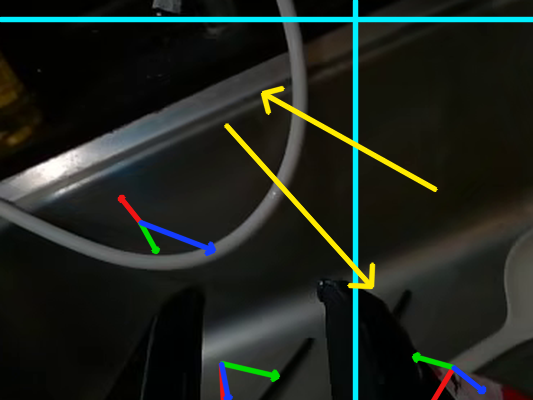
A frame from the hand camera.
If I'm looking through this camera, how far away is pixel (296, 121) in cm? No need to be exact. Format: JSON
{"answer_cm": 40}
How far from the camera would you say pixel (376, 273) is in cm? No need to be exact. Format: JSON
{"answer_cm": 47}
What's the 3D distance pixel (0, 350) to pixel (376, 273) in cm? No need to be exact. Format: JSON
{"answer_cm": 29}
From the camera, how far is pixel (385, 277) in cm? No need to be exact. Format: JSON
{"answer_cm": 47}
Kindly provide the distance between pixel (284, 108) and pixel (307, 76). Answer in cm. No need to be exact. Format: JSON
{"answer_cm": 3}
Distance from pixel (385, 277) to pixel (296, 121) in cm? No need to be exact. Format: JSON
{"answer_cm": 15}
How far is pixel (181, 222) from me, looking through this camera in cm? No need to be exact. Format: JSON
{"answer_cm": 44}
